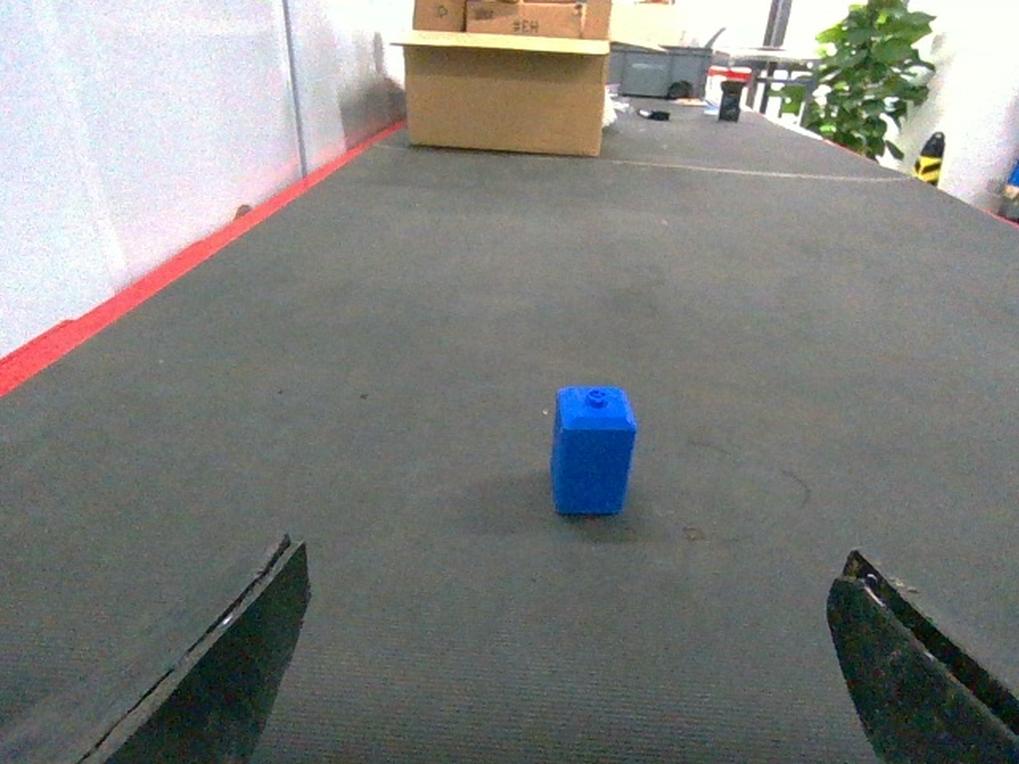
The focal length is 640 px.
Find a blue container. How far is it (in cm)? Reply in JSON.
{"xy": [596, 422], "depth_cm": 39.0}
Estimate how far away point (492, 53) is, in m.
1.42
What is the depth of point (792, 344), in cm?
66.9
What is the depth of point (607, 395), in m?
0.41
